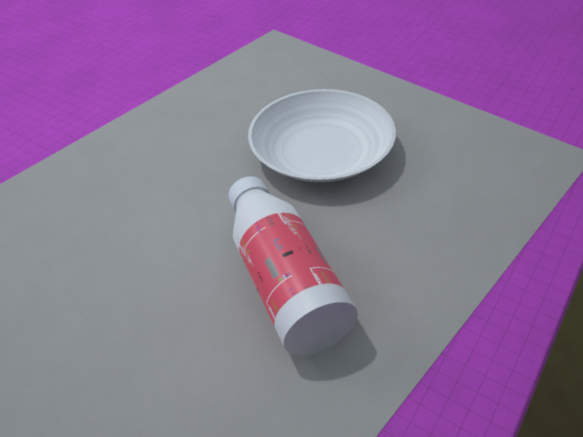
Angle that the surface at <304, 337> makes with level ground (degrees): 90 deg
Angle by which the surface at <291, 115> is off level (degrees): 38 deg
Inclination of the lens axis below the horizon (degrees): 46 deg
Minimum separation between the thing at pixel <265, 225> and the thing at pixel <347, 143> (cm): 2.0 cm
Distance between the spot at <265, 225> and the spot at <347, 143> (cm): 16.3 cm
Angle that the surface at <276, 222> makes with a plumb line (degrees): 86 deg
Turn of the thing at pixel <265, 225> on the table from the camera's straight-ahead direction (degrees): 20 deg
